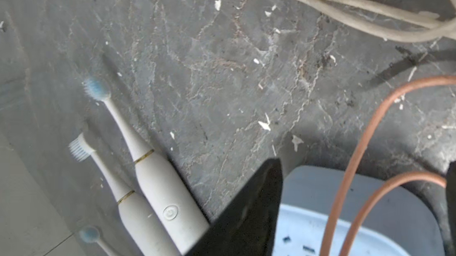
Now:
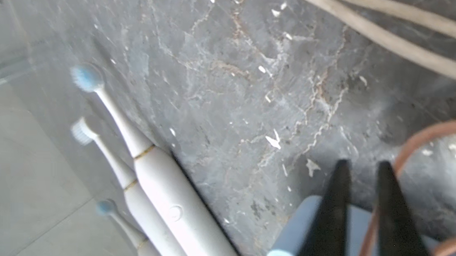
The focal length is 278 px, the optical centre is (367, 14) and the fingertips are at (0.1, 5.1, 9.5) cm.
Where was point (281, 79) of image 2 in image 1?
[272, 67]
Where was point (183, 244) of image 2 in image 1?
[177, 242]
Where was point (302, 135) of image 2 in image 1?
[289, 113]
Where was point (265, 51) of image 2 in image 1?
[259, 45]
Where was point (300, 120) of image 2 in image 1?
[286, 100]
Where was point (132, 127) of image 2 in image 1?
[134, 133]
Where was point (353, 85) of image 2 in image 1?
[325, 63]
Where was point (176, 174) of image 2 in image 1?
[173, 177]
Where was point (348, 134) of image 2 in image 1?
[324, 106]
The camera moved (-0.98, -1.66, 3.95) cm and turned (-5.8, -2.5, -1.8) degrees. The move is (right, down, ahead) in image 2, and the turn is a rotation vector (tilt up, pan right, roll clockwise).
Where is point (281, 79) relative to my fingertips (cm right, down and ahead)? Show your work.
Match in image 1: (272, 67)
Lens distortion: small
Corrected for the turn = (272, 67) rotated by (5.8, 2.5, 1.8) degrees = (285, 35)
Shift in y = 35 - 79 = -44 px
Pixels from centre = 35 - 14 = 21 px
Depth = (focal length · move down - pixels from centre · move ahead) / shift = (278 · (-1.66) - 21 · 3.95) / (-44) = (-461.48 - 82.95) / (-44) = -544.43 / (-44) = 12.4 cm
Right of the camera ≈ -3.8 cm
Down from the camera ≈ 2.7 cm
From the fingertips = (right, down, depth) - fingertips = (-3.8, 2.7, 12.4) - (0.1, 5.1, 9.5) = (-3.9, -2.4, 2.9) cm
If I closed now, would that point be between the fingertips? no
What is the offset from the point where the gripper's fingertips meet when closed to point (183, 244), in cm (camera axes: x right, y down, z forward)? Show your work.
Match in image 1: (177, 242)
Lens distortion: small
Corrected for the turn = (177, 242) rotated by (5.8, 2.5, 1.8) degrees = (201, 188)
Shift in y = 188 - 244 = -56 px
Pixels from centre = 188 - 14 = 174 px
Depth = (focal length · move down - pixels from centre · move ahead) / shift = (278 · (-1.66) - 174 · 3.95) / (-56) = (-461.48 - 687.3) / (-56) = -1148.78 / (-56) = 20.5 cm
Right of the camera ≈ -13.5 cm
Down from the camera ≈ 15.8 cm
From the fingertips = (right, down, depth) - fingertips = (-13.5, 15.8, 20.5) - (0.1, 5.1, 9.5) = (-13.6, 10.7, 11.0) cm
If I closed now, would that point be between the fingertips? no
